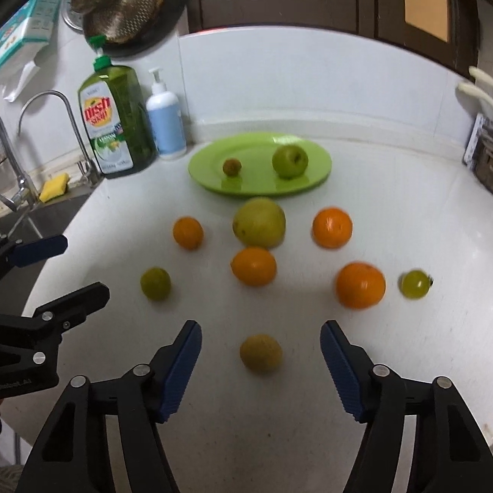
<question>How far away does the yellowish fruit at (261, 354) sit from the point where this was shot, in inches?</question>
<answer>around 5.8 in</answer>
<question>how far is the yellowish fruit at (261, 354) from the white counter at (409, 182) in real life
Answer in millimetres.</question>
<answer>around 376 mm</answer>
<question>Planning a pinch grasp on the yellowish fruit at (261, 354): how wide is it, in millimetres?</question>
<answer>around 29 mm</answer>
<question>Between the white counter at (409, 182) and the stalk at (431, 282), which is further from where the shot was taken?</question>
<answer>the white counter</answer>
